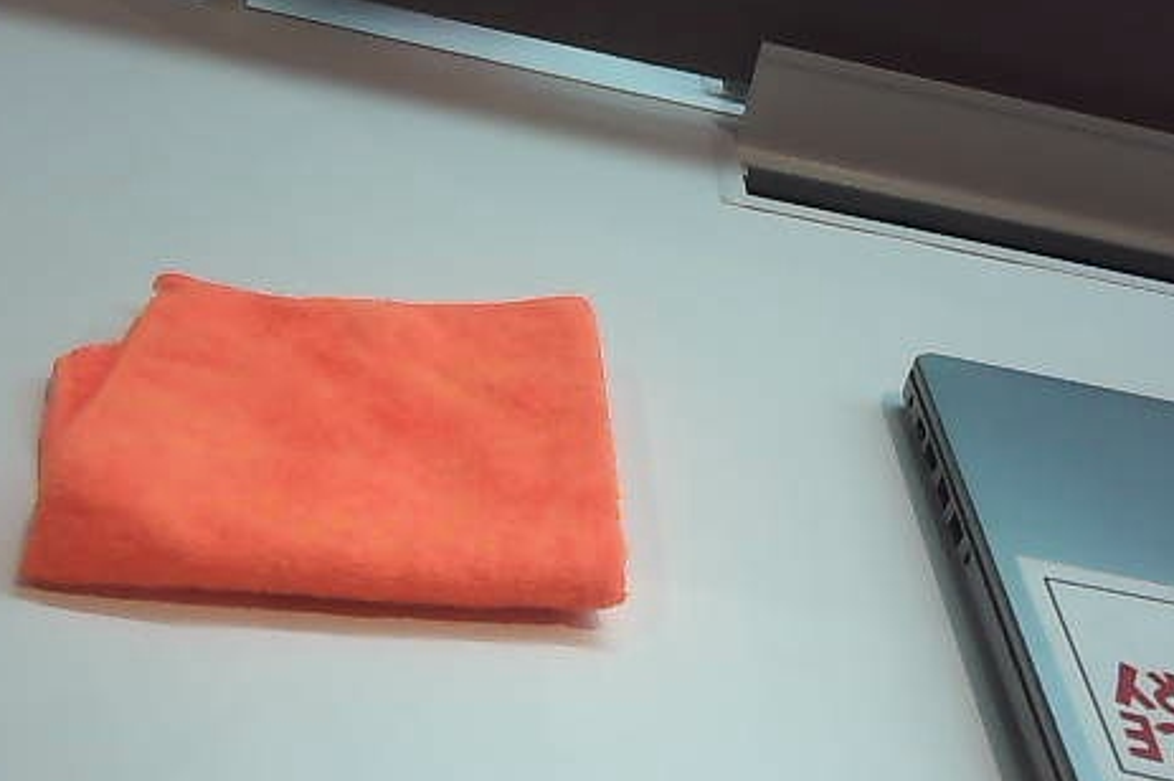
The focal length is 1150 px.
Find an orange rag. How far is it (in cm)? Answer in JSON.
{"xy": [267, 445], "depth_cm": 33.4}
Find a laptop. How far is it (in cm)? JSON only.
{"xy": [1147, 546], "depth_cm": 36.8}
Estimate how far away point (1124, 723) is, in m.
0.298
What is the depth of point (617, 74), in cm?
73.0
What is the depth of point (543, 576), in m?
0.309
